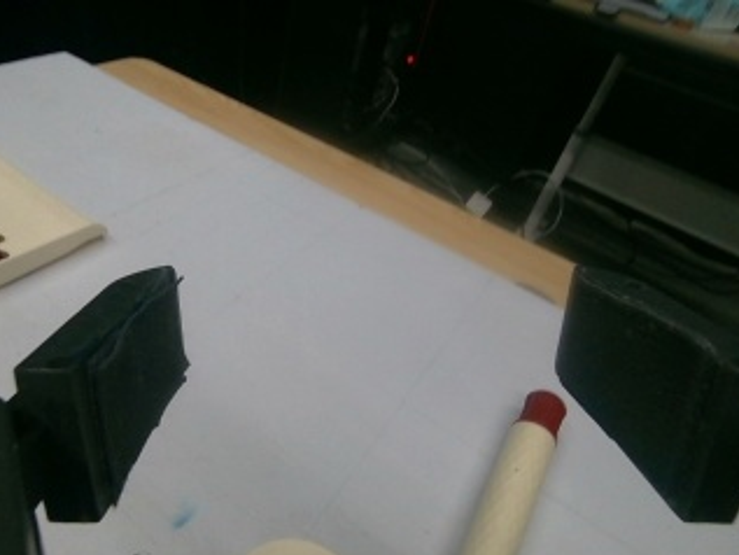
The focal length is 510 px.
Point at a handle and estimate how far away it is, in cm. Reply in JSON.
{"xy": [514, 479], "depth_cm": 23.5}
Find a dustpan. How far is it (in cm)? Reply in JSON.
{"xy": [12, 199], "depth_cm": 35.6}
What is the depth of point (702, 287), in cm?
166.2
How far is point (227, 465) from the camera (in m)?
0.238
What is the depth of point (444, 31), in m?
1.780
